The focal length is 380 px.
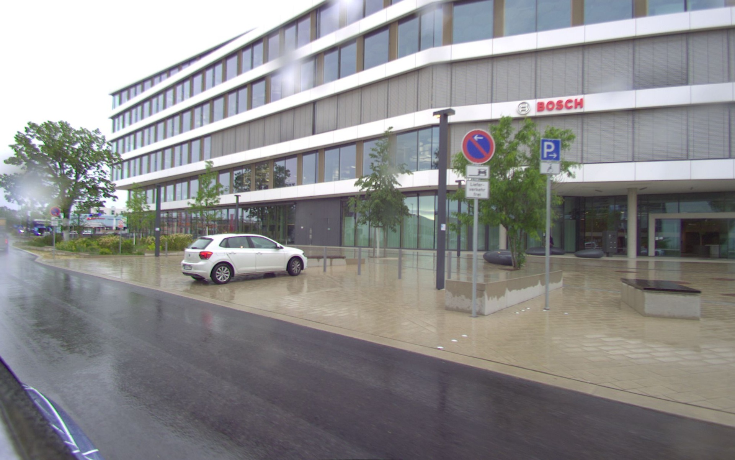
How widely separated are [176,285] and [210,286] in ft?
4.29

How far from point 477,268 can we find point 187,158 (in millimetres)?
45535

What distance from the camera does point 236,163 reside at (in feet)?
139

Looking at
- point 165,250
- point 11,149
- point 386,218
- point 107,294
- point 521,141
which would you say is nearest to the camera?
point 521,141

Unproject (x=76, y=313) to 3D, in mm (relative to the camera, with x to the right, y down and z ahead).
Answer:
(-5504, 1592, 7379)

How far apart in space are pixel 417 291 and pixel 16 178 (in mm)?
48675

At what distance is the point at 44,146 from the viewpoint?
4185cm

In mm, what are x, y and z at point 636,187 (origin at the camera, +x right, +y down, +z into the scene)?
(17932, -2622, 24983)

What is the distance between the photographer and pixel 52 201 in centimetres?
4369

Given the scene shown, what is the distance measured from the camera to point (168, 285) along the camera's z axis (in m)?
11.3

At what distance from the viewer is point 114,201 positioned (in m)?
47.0

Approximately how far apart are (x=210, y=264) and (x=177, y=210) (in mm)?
48967

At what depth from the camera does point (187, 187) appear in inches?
2093

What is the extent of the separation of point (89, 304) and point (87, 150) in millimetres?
47193

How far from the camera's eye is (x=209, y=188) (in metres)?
28.0

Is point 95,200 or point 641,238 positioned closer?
point 641,238

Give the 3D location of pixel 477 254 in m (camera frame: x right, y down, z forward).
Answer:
(7.90, 1.73, 26.15)

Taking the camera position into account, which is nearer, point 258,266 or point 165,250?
point 258,266

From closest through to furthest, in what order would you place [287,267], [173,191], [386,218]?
[287,267], [386,218], [173,191]

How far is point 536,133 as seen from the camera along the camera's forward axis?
7403 millimetres

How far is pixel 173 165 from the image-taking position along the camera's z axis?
53.3 meters

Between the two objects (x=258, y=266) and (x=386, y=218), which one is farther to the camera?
(x=386, y=218)

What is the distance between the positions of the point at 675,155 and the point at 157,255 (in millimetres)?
31835
